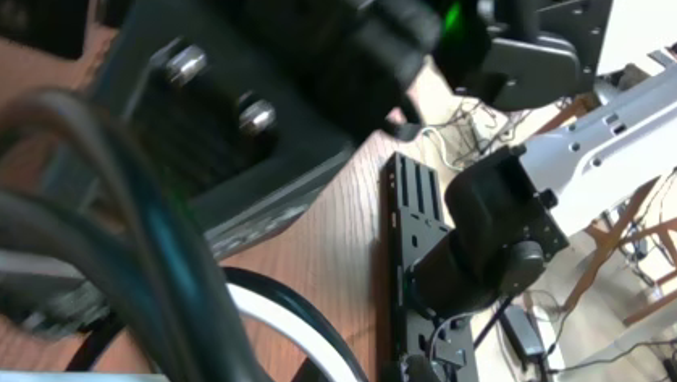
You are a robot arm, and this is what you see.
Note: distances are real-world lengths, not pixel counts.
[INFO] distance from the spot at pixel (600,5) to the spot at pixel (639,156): 0.16 meters
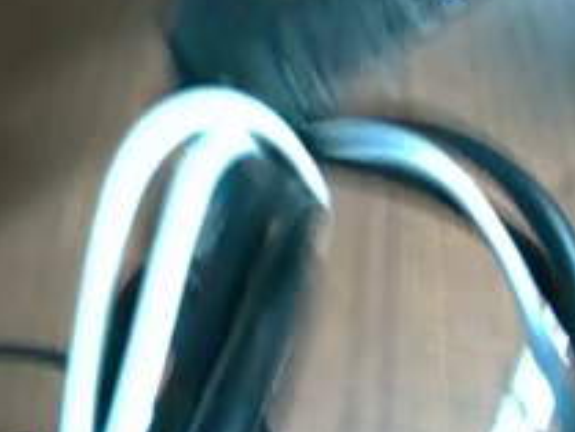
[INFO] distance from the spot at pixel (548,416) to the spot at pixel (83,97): 0.20 meters
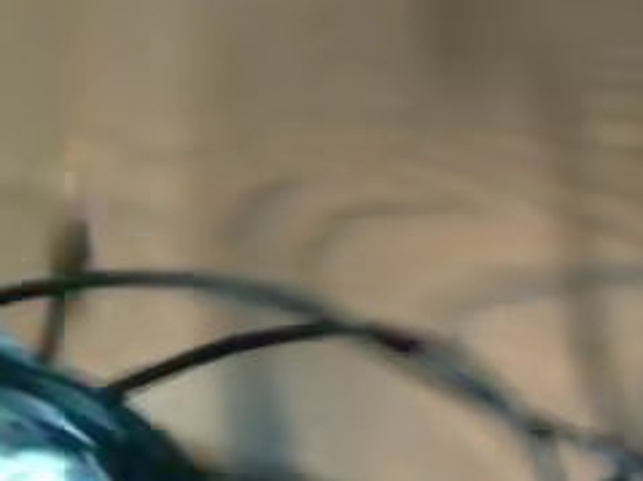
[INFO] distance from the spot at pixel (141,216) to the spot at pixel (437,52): 0.40 meters
